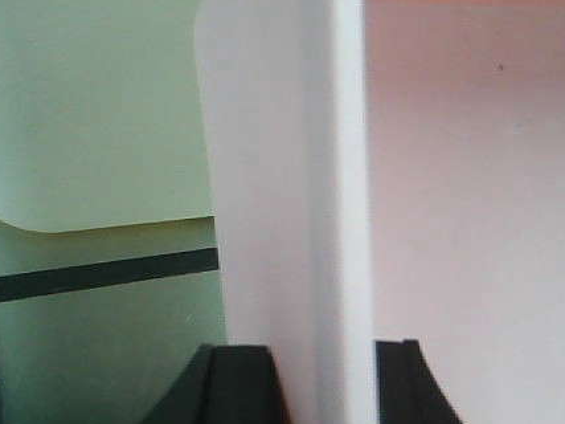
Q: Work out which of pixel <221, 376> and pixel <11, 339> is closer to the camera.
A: pixel <221, 376>
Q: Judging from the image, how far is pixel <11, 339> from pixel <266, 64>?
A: about 29.8 centimetres
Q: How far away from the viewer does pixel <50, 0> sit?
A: about 25.4 centimetres
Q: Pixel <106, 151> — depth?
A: about 33.4 centimetres
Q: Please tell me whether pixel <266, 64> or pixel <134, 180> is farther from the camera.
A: pixel <134, 180>
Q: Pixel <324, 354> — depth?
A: about 8.0 centimetres
